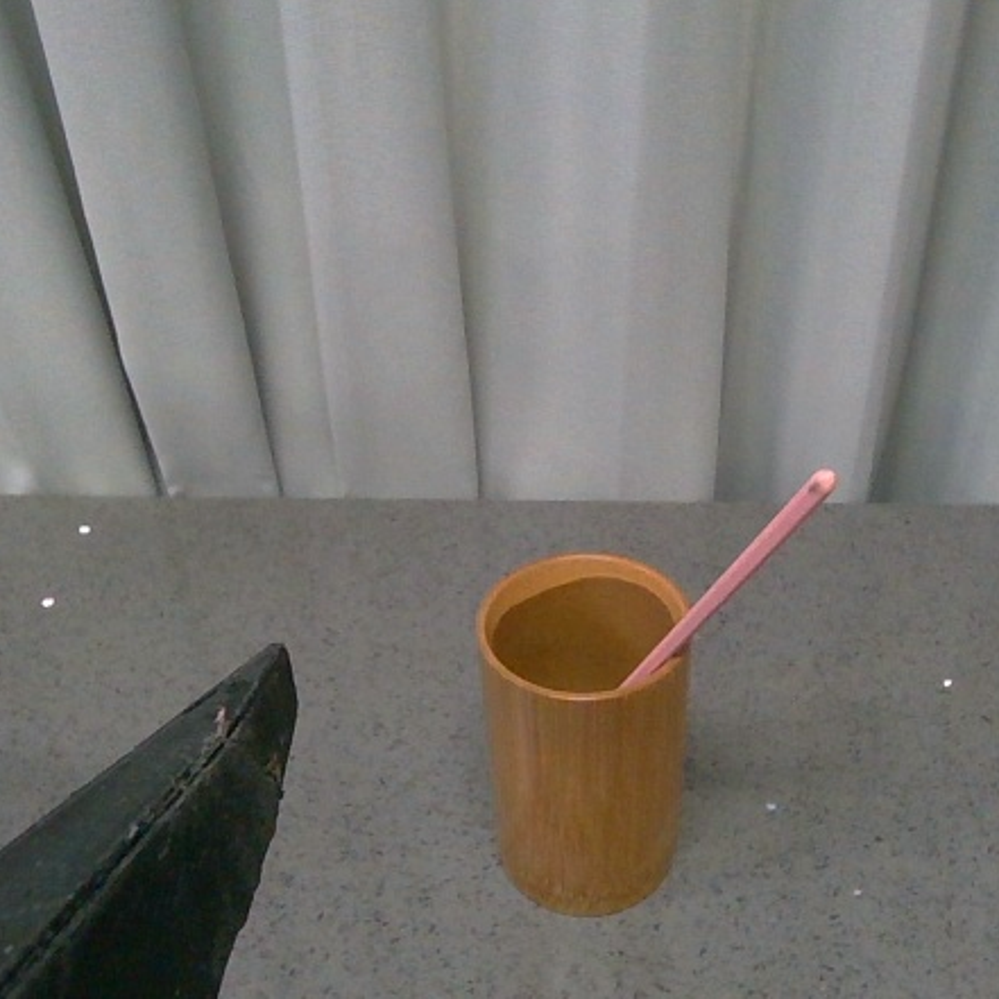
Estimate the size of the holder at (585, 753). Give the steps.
Real span ≈ 14.8 cm
Edge pixels: (584, 556), (584, 914)
Span in pixels = 914 − 556 = 358 px
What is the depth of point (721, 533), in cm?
61.2
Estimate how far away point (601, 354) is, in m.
0.590
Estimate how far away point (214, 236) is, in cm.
54.8
